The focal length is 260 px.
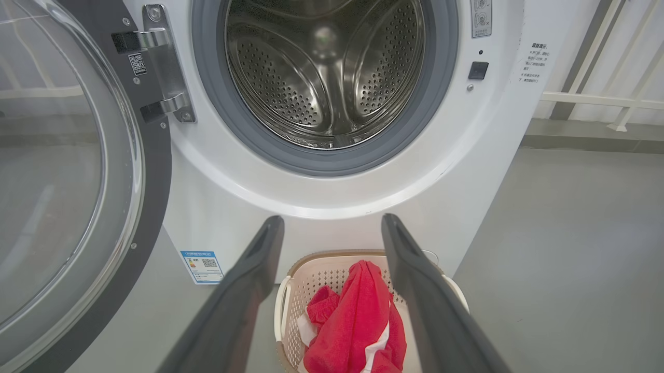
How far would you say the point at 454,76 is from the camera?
33.6 cm

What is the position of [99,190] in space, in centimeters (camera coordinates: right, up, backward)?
(-22.3, -1.0, -23.4)

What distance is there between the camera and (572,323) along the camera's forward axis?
50.6 centimetres

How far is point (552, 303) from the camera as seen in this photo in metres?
0.545

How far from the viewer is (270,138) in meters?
0.398

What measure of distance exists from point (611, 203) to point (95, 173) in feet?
4.427

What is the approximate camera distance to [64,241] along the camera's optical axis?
8.65 inches

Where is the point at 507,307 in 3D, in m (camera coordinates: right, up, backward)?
(0.383, -0.279, -0.539)

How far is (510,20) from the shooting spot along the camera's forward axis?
0.954ft

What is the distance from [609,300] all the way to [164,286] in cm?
104.0

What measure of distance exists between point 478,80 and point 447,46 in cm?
6.7

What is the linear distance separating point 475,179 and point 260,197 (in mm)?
360

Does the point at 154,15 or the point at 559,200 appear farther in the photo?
the point at 559,200

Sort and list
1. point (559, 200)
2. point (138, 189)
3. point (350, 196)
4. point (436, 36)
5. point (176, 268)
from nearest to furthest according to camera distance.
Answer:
point (138, 189) → point (436, 36) → point (350, 196) → point (176, 268) → point (559, 200)

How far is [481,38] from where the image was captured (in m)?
0.308

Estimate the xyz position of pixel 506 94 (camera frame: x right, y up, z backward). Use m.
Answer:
(0.233, 0.116, -0.332)

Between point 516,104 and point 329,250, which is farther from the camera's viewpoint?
point 329,250

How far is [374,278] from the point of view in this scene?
15.16 inches

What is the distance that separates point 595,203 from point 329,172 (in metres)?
1.013

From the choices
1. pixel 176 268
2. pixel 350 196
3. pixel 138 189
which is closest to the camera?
pixel 138 189

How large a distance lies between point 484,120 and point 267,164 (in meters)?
0.331

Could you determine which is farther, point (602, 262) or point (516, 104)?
point (602, 262)

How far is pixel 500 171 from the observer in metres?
0.402
